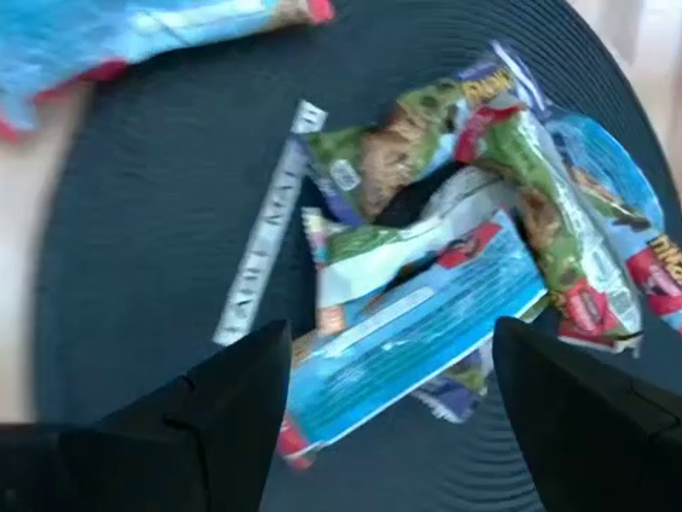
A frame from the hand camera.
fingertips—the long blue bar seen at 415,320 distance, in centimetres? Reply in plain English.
The long blue bar seen at 415,320 sits 5 centimetres from the gripper's fingertips.
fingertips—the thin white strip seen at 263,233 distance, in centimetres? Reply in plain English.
The thin white strip seen at 263,233 sits 8 centimetres from the gripper's fingertips.
